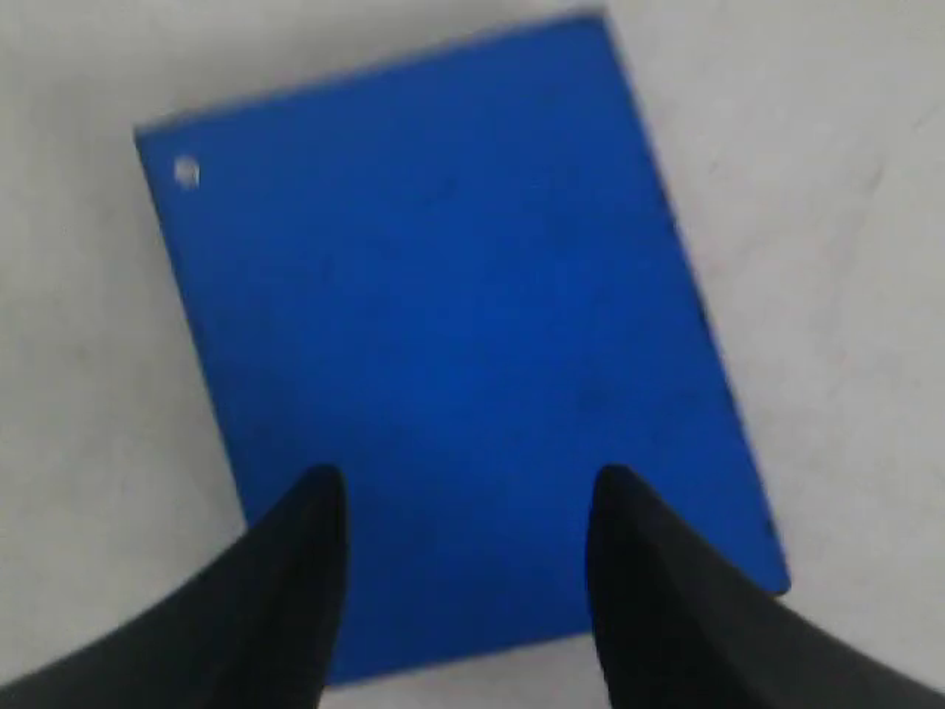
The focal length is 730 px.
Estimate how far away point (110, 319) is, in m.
0.24
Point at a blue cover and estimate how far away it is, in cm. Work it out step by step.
Pixel: (443, 297)
Edges: (379, 70), (544, 639)
Apparent span = √((544 - 379)² + (639 - 70)²) = 592 px
Physical span ≈ 16.4 cm
Distance from the camera = focal length · physical span / apparent span = 730 · 16.4 / 592 = 20.2 cm
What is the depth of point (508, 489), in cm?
20.2
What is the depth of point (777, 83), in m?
0.22
